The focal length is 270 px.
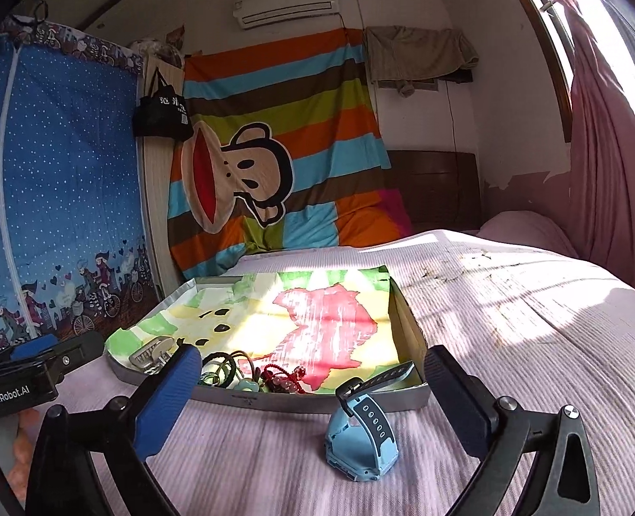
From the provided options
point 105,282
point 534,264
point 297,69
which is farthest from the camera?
point 297,69

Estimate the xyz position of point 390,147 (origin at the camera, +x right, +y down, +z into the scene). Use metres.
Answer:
(0.471, -0.715, 1.565)

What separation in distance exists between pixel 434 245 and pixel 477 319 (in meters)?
0.23

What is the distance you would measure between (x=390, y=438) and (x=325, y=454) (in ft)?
0.18

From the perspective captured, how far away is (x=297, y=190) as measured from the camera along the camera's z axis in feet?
4.80

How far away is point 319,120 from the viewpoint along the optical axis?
1474mm

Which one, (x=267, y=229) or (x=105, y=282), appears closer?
(x=105, y=282)

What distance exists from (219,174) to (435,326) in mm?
1384

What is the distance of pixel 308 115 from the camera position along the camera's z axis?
1.48m

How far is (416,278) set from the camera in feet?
1.40

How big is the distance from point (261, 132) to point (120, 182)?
90.2 cm

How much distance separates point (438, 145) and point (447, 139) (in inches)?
3.38

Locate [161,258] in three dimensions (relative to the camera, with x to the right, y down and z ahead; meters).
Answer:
(-0.845, -0.006, 1.265)

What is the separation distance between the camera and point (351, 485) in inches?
5.30

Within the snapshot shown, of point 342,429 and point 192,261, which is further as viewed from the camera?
point 192,261

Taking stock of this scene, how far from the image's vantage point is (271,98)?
4.792ft

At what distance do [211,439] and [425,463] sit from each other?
17.4 cm

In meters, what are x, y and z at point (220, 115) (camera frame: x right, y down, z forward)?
(-0.605, -0.910, 1.429)

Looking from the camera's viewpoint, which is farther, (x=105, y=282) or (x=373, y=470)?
(x=105, y=282)

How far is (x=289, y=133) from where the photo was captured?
1498 millimetres

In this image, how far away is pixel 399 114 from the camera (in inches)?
59.58

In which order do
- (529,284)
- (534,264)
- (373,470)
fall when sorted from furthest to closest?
(534,264)
(529,284)
(373,470)

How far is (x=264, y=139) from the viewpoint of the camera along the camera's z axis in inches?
58.92
